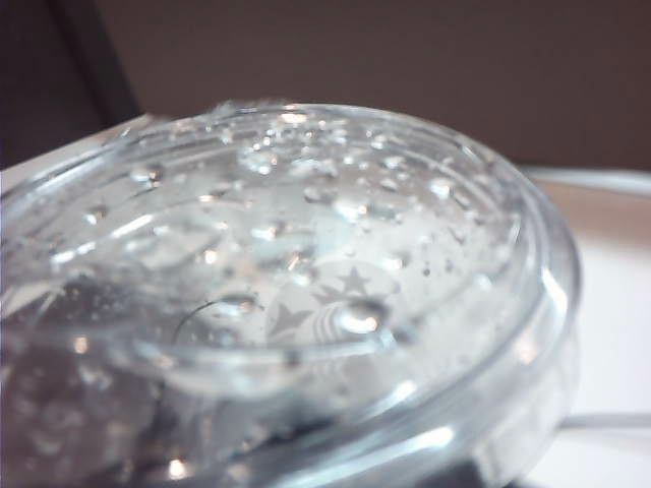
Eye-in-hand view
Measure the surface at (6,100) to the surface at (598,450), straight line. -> around 122.9cm
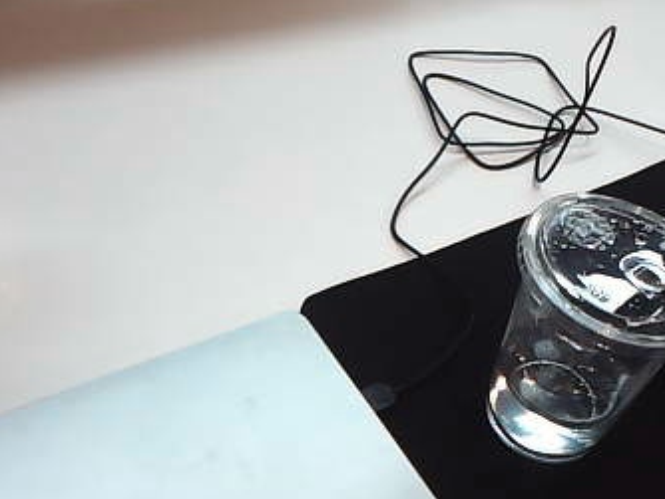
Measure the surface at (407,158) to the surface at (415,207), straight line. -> around 4.9cm
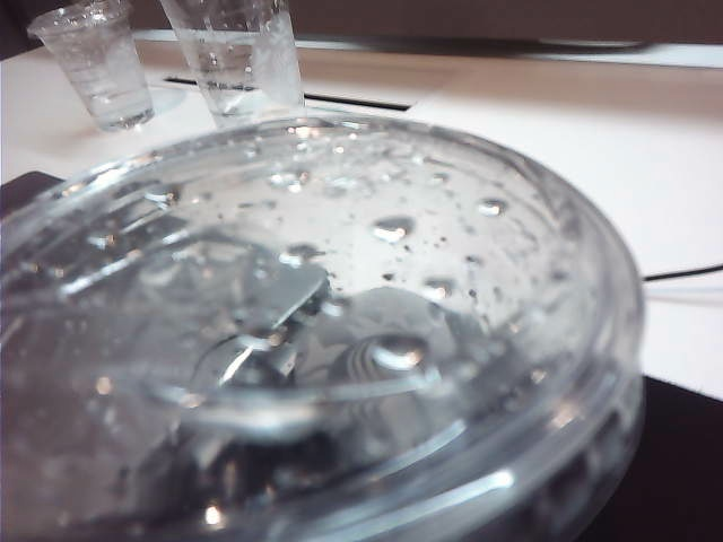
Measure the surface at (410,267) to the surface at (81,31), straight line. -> around 39.7cm
